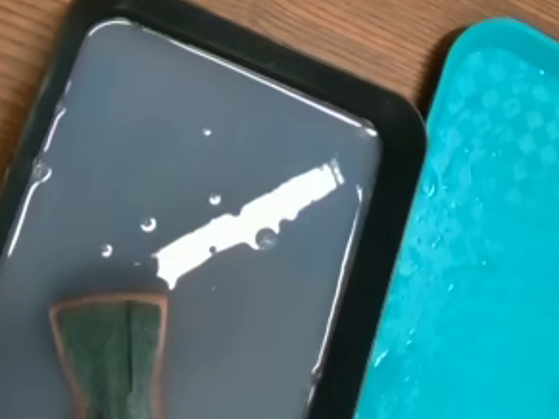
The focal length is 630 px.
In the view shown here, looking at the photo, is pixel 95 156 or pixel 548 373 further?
pixel 548 373

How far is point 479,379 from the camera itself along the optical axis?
1.214ft

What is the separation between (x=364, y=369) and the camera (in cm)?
31.1

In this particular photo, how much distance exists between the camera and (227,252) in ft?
1.060

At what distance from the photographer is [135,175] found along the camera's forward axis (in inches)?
12.21

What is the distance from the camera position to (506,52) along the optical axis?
1.259 ft

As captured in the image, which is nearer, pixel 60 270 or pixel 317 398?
pixel 60 270

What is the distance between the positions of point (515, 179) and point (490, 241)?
0.141 feet

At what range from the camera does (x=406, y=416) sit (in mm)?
354

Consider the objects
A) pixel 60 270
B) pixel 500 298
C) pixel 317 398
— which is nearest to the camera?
pixel 60 270

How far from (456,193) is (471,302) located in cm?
6.6

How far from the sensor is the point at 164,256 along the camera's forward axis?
31.4 cm

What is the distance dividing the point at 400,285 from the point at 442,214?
1.98 inches

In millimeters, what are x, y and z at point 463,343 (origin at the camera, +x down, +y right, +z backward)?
(79, 109, -368)

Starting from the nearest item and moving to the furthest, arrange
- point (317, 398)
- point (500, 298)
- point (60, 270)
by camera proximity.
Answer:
point (60, 270), point (317, 398), point (500, 298)

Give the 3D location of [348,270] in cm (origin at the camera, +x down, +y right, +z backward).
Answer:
(3.3, 3.8, -34.3)

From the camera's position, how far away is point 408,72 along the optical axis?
0.367 m

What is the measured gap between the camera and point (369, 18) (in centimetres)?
36.1

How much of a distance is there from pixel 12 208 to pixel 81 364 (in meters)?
0.077

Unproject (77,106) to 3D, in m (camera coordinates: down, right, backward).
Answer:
(-0.050, -0.097, -0.302)

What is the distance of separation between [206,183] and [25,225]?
8.7 centimetres

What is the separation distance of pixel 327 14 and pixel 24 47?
162 millimetres

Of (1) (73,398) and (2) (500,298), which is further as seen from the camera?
(2) (500,298)
